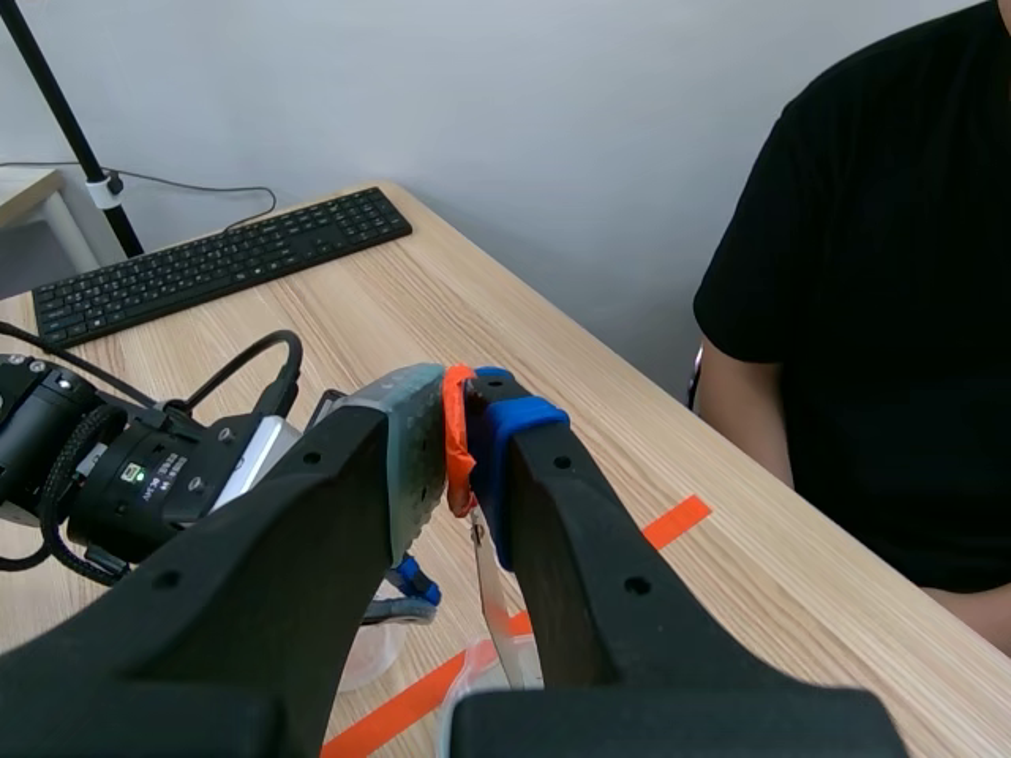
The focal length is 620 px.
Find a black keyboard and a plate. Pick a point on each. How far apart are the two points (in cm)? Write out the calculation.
Black keyboard: pixel (220, 261), depth ~ 71.8 cm
Plate: pixel (479, 675), depth ~ 38.5 cm
Gap in the image plane ~ 45.5 cm
Depth gap = 71.8 - 38.5 = 33.3 cm
Straight-line distance = sqrt(gap in the image plane**2 + depth gap**2) = sqrt(45.5**2 + 33.3**2) = 56.4 cm
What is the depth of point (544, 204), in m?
0.887
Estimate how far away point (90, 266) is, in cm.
105.2
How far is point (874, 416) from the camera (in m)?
0.549
